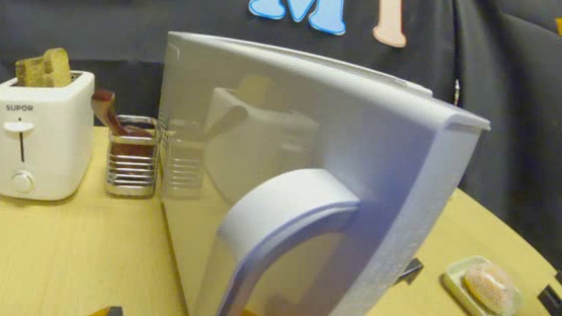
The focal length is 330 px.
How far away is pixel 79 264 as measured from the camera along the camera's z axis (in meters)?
0.278

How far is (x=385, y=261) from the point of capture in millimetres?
107

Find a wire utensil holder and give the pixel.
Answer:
[132,157]

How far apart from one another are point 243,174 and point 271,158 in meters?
0.031

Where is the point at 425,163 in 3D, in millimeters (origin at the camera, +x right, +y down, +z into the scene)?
(45, 1, 92)

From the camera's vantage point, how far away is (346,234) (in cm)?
10.9

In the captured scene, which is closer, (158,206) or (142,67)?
(158,206)

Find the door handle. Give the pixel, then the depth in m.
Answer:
(264, 237), 0.094 m

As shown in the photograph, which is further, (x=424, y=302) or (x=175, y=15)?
(x=175, y=15)

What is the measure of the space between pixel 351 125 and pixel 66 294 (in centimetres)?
30.1

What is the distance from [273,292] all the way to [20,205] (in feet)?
1.290

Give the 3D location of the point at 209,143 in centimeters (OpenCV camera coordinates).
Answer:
(-5.5, -1.3, 24.5)

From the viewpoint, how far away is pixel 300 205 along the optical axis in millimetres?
101

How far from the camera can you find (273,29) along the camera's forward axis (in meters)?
0.878

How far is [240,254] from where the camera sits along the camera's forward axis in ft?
0.308

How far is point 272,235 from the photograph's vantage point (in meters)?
0.095

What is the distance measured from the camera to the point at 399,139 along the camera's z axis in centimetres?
9.8

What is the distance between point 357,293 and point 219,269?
2.16 inches

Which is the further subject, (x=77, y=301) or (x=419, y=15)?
(x=419, y=15)

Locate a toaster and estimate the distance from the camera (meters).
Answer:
(38,134), 0.315 meters
